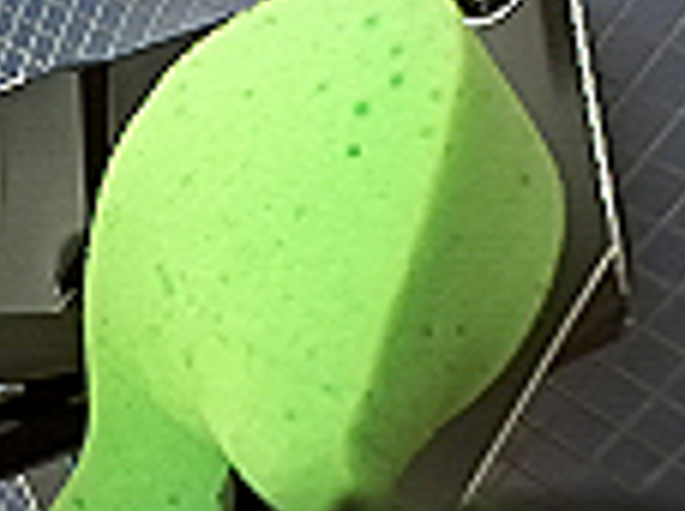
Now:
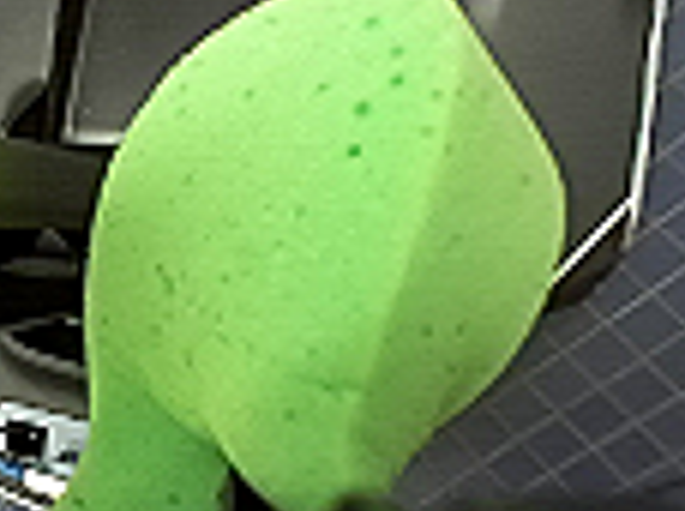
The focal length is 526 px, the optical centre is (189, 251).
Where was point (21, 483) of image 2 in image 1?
out of view
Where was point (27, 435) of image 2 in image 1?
out of view
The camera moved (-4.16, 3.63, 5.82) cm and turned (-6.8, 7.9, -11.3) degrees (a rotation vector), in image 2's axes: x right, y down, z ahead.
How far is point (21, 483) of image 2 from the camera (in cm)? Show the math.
In image 1: out of view, so can't triangulate
Depth by eye ≈ 45.0 cm
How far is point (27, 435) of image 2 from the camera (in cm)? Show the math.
In image 1: out of view, so can't triangulate
Depth by eye ≈ 44.1 cm
